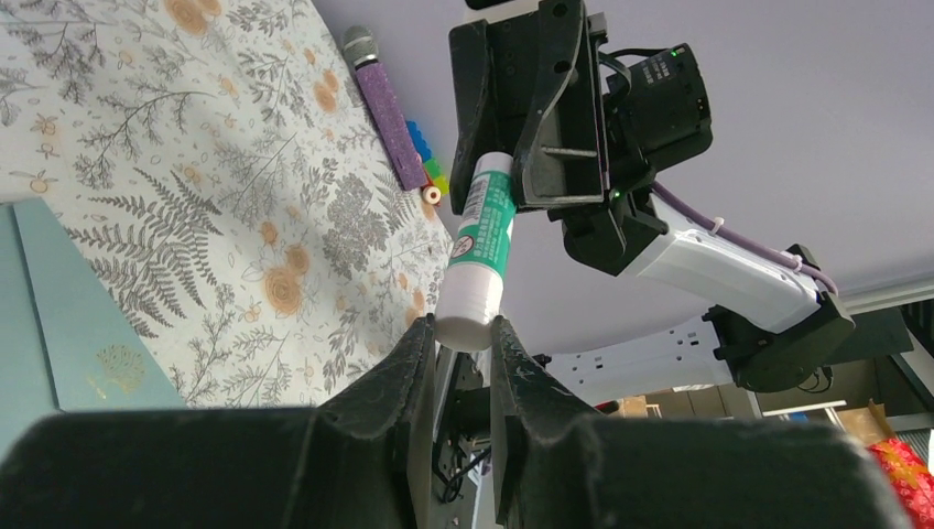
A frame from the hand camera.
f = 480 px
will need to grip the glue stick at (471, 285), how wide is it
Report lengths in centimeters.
1.8 cm
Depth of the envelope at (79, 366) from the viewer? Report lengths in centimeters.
27.0 cm
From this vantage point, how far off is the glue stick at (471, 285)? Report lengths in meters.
0.145 m
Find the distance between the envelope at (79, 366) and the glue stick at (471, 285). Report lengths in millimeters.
262 mm
